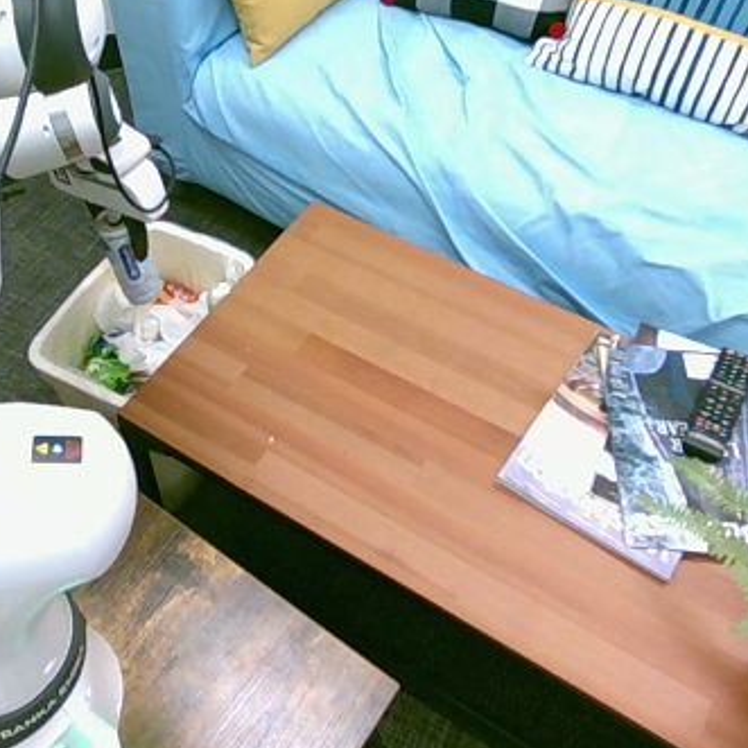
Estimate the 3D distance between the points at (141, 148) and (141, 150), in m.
0.003
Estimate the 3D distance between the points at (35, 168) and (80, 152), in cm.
5.2
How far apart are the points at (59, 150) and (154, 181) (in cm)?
16.2
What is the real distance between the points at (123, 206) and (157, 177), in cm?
6.7
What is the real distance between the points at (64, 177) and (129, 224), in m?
0.11
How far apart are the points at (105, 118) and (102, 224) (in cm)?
28.4
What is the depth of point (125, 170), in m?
1.10
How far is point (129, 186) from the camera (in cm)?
110.2
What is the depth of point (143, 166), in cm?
111.5
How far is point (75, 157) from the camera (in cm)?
100.8
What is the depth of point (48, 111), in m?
0.98
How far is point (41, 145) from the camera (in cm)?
97.9
